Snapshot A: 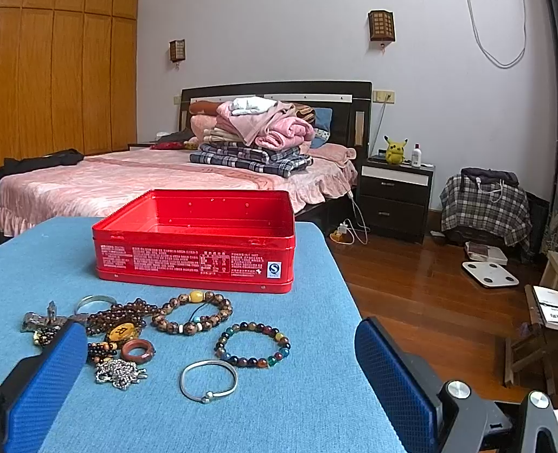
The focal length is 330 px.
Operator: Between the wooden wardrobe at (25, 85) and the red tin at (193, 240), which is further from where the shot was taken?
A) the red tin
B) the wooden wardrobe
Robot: B
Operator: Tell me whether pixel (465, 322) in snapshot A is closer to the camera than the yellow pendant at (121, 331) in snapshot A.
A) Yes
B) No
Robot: B
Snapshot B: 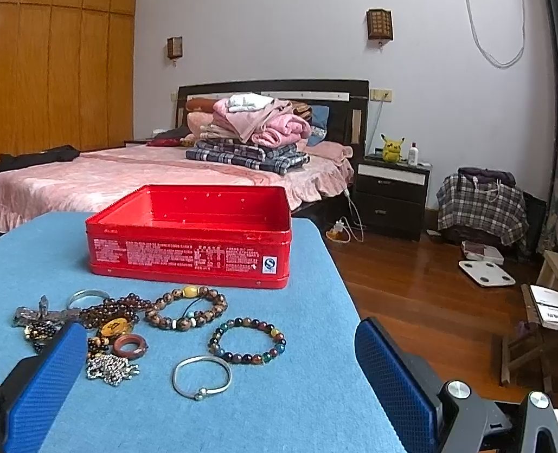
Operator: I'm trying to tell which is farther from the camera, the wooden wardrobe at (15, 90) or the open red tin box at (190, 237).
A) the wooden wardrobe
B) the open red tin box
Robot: A
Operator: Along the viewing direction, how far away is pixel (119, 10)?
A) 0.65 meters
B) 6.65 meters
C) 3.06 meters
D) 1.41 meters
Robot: C
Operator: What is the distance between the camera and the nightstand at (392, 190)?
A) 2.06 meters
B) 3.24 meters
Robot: A
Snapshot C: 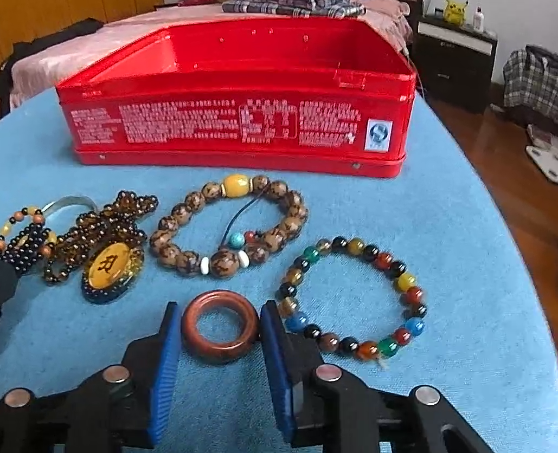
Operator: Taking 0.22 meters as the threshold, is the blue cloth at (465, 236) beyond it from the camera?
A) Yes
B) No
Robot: B
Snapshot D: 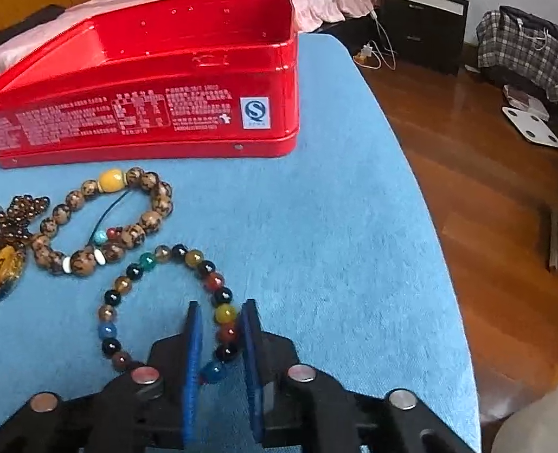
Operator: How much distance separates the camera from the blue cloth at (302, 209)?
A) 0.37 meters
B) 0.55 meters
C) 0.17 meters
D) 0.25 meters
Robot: C
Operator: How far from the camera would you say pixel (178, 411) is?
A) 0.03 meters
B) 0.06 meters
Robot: B
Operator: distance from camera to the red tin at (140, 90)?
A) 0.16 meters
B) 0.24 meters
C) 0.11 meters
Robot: A
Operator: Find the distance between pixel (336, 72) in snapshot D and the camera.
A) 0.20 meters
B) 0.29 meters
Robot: B
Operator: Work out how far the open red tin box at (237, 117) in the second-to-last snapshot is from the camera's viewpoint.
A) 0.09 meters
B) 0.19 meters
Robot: B
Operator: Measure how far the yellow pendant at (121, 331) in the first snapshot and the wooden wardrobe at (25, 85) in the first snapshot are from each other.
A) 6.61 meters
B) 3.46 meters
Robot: B
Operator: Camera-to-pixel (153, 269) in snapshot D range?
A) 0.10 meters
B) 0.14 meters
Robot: B
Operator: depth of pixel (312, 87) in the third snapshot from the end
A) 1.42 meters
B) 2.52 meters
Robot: B
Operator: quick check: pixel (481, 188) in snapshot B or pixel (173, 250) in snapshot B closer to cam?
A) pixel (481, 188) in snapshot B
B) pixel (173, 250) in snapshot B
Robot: B
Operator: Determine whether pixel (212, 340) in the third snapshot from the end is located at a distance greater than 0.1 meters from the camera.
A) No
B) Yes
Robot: B
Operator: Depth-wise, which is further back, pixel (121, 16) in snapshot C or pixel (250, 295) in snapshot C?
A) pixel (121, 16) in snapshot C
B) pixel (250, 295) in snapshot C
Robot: A
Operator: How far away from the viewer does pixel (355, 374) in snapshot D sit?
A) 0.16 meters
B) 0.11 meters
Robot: B
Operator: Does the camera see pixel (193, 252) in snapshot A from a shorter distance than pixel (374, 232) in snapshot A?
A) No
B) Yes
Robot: B
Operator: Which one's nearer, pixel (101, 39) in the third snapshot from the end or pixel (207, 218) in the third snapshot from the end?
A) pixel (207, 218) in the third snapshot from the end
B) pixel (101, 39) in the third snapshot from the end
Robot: A
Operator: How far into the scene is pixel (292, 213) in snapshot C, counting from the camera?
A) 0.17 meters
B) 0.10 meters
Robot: A
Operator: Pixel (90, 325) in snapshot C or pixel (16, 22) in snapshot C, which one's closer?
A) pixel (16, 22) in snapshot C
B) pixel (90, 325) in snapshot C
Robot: B
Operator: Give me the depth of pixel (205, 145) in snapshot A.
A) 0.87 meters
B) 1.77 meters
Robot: B
